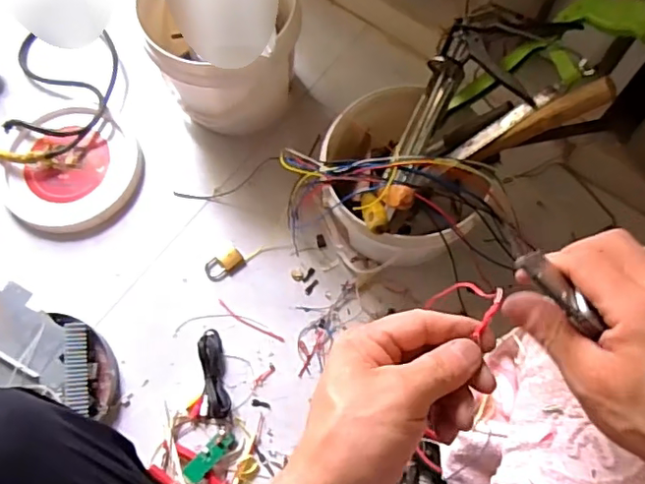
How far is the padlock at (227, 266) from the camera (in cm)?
88.4
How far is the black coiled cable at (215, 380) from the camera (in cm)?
81.6
